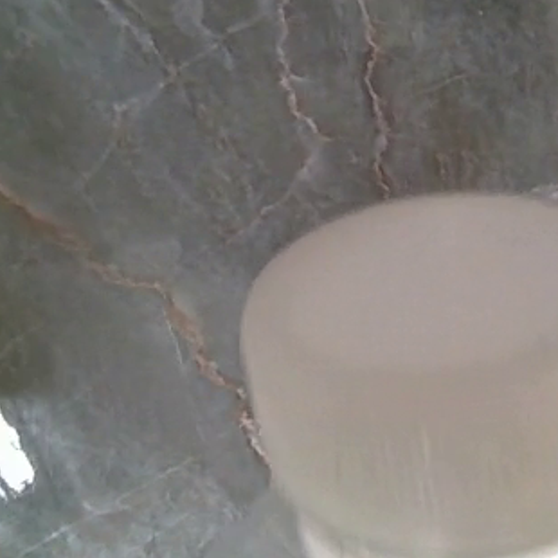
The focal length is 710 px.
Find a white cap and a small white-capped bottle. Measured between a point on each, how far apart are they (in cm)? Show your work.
White cap: pixel (445, 350), depth ~ 10.8 cm
Small white-capped bottle: pixel (477, 506), depth ~ 11.1 cm
Offset in the image plane ~ 2.5 cm
Depth offset = 11.1 - 10.8 = 0.3 cm
Straight-line distance = sqrt(offset in the image plane**2 + depth offset**2) = sqrt(2.5**2 + 0.3**2) = 2.5 cm
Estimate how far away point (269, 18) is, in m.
0.088
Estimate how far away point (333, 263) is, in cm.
10.6
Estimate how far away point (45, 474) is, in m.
0.113
